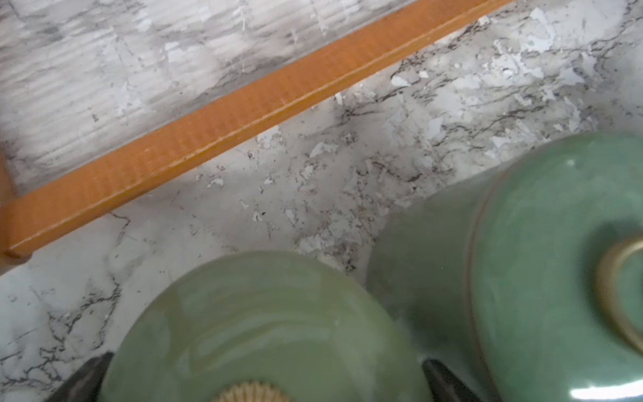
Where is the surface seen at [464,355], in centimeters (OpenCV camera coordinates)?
(3.3, 3.4, 9.9)

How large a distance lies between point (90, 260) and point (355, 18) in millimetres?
170

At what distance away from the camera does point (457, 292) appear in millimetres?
96

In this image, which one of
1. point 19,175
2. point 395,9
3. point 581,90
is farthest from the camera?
point 581,90

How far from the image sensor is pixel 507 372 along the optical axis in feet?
0.283

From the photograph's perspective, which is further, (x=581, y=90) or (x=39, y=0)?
(x=581, y=90)

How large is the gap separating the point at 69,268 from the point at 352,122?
0.144m

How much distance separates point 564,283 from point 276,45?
14.7 cm

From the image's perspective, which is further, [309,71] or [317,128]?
[317,128]

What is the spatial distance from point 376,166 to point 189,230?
9.2 centimetres

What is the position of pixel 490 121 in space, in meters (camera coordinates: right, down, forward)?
(0.083, -0.039, 0.198)

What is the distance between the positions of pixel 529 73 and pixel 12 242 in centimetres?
25.1

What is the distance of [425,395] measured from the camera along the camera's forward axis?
0.284 ft

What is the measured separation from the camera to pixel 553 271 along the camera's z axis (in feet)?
0.281

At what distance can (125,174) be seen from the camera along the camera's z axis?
131 mm

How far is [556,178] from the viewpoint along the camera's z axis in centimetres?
9.1

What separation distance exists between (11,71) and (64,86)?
26 millimetres

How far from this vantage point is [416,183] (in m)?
0.184

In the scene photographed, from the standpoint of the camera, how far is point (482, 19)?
0.688 feet

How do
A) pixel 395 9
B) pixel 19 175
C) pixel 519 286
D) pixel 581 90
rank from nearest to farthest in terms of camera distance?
pixel 519 286, pixel 19 175, pixel 395 9, pixel 581 90

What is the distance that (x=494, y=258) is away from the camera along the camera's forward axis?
89 millimetres

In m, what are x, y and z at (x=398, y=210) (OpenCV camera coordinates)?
(0.034, 0.003, 0.179)

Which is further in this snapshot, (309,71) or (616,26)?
(616,26)
